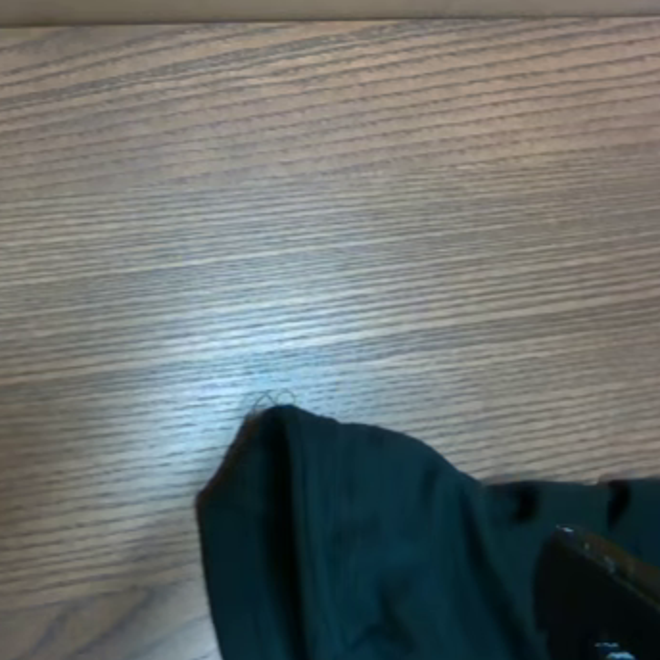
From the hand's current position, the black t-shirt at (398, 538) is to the right.
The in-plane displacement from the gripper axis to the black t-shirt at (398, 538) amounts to 6 centimetres right and 11 centimetres down.
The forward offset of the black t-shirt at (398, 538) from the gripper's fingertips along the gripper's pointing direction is 11 centimetres.
